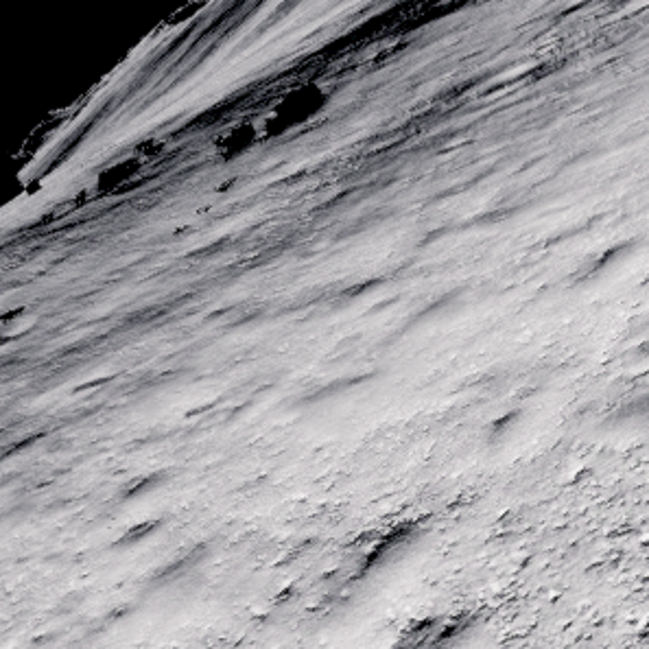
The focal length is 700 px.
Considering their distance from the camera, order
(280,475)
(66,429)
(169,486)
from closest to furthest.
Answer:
1. (280,475)
2. (169,486)
3. (66,429)

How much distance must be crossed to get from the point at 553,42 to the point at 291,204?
832 cm

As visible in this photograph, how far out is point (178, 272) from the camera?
16.8 metres

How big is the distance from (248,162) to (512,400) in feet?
62.1

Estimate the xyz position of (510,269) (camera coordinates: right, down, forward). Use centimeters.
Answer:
(231, -68, 839)

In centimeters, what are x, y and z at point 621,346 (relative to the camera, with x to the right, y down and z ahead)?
(256, 18, 573)

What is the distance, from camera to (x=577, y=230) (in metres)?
8.35

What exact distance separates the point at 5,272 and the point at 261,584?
22062 mm

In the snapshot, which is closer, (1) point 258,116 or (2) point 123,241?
(2) point 123,241

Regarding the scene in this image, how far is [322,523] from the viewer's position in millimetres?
5857

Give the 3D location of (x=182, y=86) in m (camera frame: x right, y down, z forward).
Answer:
(-15.48, -26.82, 81.29)

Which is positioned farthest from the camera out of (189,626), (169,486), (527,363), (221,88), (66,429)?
(221,88)

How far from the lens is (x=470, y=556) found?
4587mm

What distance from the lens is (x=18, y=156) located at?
5636cm

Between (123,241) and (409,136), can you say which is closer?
(409,136)

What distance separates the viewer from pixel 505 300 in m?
7.73

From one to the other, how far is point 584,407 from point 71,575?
17.6 feet

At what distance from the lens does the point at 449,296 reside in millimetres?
8675

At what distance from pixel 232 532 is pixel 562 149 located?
854cm

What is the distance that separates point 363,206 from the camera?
47.3 feet

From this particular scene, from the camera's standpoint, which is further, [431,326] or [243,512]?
[431,326]

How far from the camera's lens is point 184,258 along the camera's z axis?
1751 cm

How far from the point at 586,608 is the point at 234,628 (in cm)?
272
